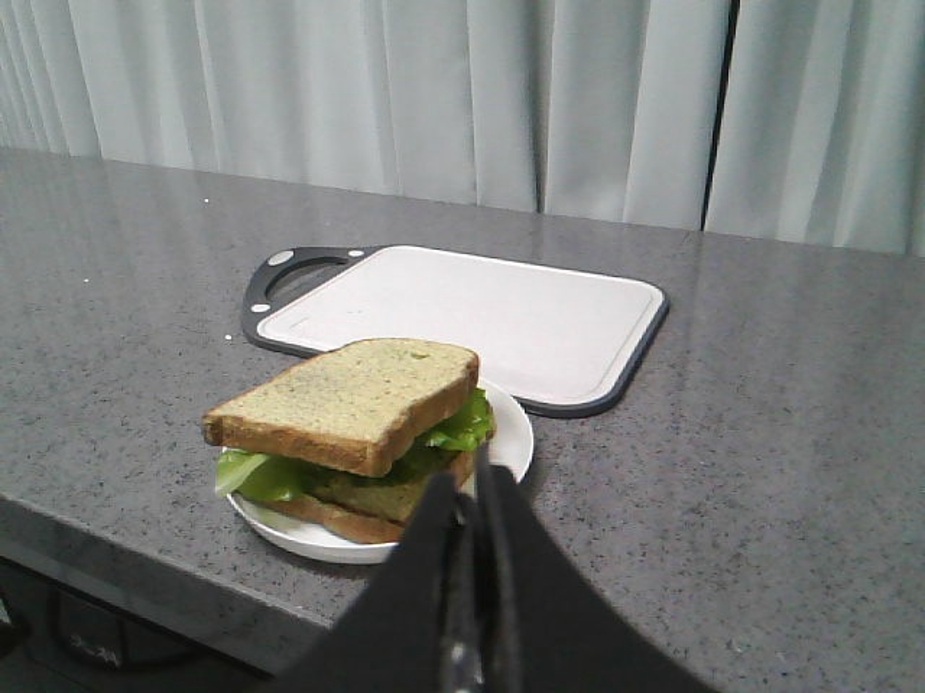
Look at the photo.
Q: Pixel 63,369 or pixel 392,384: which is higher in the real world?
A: Pixel 392,384 is higher.
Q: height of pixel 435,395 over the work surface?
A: It's 2.7 inches up.
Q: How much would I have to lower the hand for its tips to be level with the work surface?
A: I'd estimate 7.5 inches.
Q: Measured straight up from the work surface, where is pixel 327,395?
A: Its height is 2.6 inches.
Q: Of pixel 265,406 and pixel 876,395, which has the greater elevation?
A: Pixel 265,406 is higher.
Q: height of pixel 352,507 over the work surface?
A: It's 1.0 inches up.
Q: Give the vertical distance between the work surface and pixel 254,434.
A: Its height is 2.5 inches.
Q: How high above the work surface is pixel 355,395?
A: Its height is 2.6 inches.
